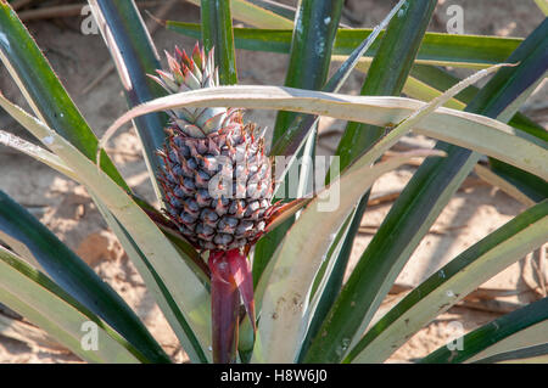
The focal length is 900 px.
### From this vantage point, how far off is the surface at (369,172)?
697 mm

### From this vantage point, how far off is the pineapple seen at (211,163)?
837 mm

### From this vantage point, how far off is the pineapple crown seen at (194,80)?
844 mm

### From this vantage point, how far off is the long green leaf seen at (353,38)?
1121 mm

### From this vantage point, how far off is the surface at (200,191)?
847 mm

### From this vantage point, how far off is the reddish pineapple stem seen at (229,301)?
865 mm

### closer one? the surface at (221,277) / the surface at (473,43)
the surface at (221,277)

### How far is the pineapple crown seen at (194,80) away from the pineapple seen at (211,163)?
80 mm

